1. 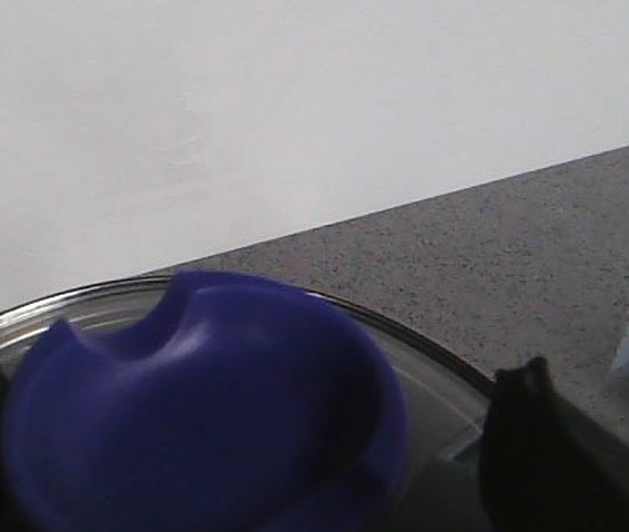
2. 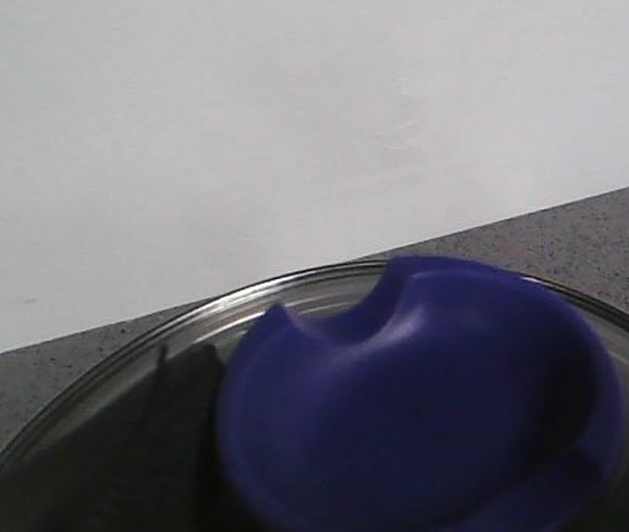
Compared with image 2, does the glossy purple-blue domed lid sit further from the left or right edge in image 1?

right

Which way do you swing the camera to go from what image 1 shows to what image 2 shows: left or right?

left

